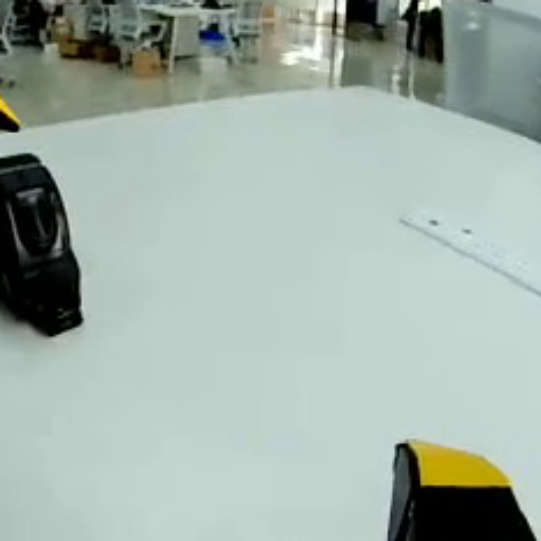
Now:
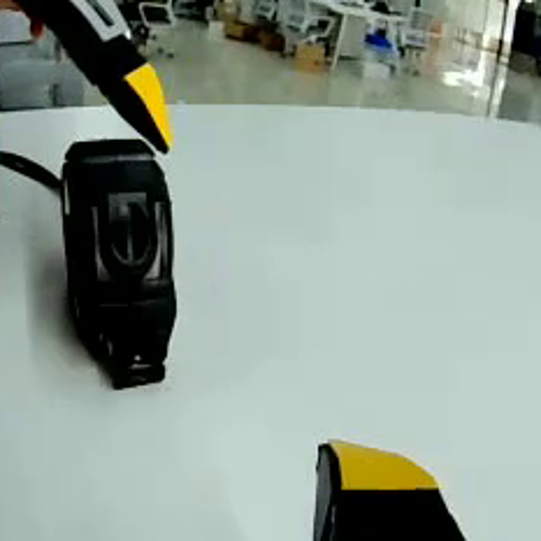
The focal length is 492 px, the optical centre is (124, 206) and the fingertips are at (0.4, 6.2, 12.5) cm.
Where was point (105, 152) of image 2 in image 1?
[6, 165]
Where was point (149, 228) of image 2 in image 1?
[50, 212]
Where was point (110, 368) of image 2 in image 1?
[40, 322]
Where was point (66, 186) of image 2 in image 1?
out of view
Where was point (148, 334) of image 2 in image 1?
[64, 291]
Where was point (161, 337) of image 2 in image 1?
[73, 292]
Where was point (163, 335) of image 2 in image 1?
[74, 290]
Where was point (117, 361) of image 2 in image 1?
[46, 315]
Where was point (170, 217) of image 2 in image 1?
[61, 202]
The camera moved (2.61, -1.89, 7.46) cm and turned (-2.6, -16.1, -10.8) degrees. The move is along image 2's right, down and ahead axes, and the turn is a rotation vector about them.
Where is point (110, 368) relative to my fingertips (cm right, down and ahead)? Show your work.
Match in image 1: (40, 322)
Lens distortion: small
With the camera's turn undone = (40, 322) rotated by (2.6, 16.1, 10.8) degrees = (161, 293)
Shift in y = 293 - 368 = -75 px
Pixels from centre = 293 - 206 = 87 px
Depth = (focal length * move down - pixels from centre * move ahead) / shift = (492 * (-1.89) - 87 * 7.46) / (-75) = (-929.88 - 649.02) / (-75) = -1578.9 / (-75) = 21.1 cm
Right of the camera ≈ -0.6 cm
Down from the camera ≈ 7.2 cm
Offset = (right, down, depth) - fingertips = (-0.6, 7.2, 21.1) - (0.4, 6.2, 12.5) = (-1.0, 1.0, 8.6) cm
Between the fingers? no
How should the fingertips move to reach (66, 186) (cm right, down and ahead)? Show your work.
Match in image 1: out of view, so can't triangulate
Estimated depth ≈ 23.0 cm
Right of the camera = (x - centre x) * depth / focal length = (66 - 124) * 23.0 / 492 = -2.7 cm
Down from the camera = (y - centre y) * depth / focal length = (186 - 206) * 23.0 / 492 = -0.9 cm
Offset = (right, down, depth) - fingertips = (-2.7, -0.9, 23.0) - (0.4, 6.2, 12.5) = (-3.1, -7.1, 10.5) cm
Between the fingers? no
